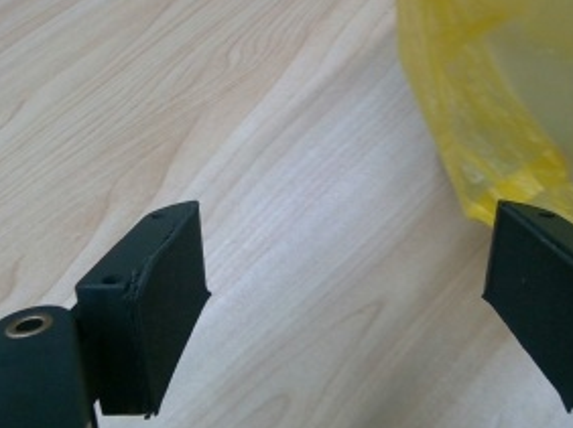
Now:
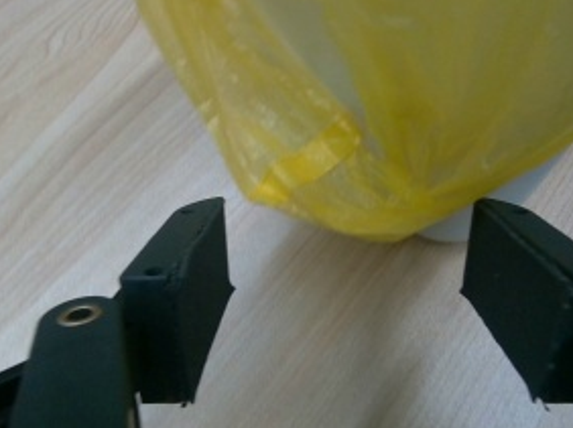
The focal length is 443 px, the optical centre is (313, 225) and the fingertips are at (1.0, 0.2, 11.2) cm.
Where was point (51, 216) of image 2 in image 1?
[244, 209]
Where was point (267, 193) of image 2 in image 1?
[481, 212]
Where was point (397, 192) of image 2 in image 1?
out of view
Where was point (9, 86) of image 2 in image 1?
[197, 92]
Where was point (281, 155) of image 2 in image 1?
[495, 181]
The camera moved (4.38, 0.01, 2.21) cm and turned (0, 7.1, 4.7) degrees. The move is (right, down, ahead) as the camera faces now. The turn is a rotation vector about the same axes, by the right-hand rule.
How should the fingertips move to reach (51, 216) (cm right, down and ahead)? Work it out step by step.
Match in image 1: (244, 209)
Lens distortion: small
With the camera's turn undone = (244, 209) rotated by (0, -7.1, -4.7) degrees = (185, 217)
Shift in x = 185 - 51 = 134 px
Pixels from centre = 185 - 313 = -128 px
Depth = (focal length × move right - pixels from centre × move ahead) / shift = (443 × 4.38 - (-128) × 2.21) / 134 = (1940.34 - (-282.88)) / 134 = 2223.22 / 134 = 16.6 cm
Right of the camera = (x - centre x) × depth / focal length = (51 - 313) × 16.6 / 443 = -9.8 cm
Down from the camera = (y - centre y) × depth / focal length = (216 - 225) × 16.6 / 443 = -0.3 cm
From the fingertips = (right, down, depth) - fingertips = (-9.8, -0.3, 16.6) - (1.0, 0.2, 11.2) = (-10.8, -0.5, 5.4) cm
Between the fingers? no
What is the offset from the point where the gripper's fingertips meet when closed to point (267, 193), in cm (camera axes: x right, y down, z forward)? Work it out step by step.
Match in image 1: (481, 212)
Lens distortion: small
With the camera's turn undone = (481, 212) rotated by (0, -7.1, -4.7) degrees = (419, 201)
Shift in x = 419 - 267 = 152 px
Pixels from centre = 419 - 313 = 106 px
Depth = (focal length × move right - pixels from centre × move ahead) / shift = (443 × 4.38 - 106 × 2.21) / 152 = (1940.34 - 234.26) / 152 = 1706.08 / 152 = 11.2 cm
Right of the camera = (x - centre x) × depth / focal length = (267 - 313) × 11.2 / 443 = -1.2 cm
Down from the camera = (y - centre y) × depth / focal length = (193 - 225) × 11.2 / 443 = -0.8 cm
From the fingertips = (right, down, depth) - fingertips = (-1.2, -0.8, 11.2) - (1.0, 0.2, 11.2) = (-2.2, -1.0, 0.0) cm
Between the fingers? maybe
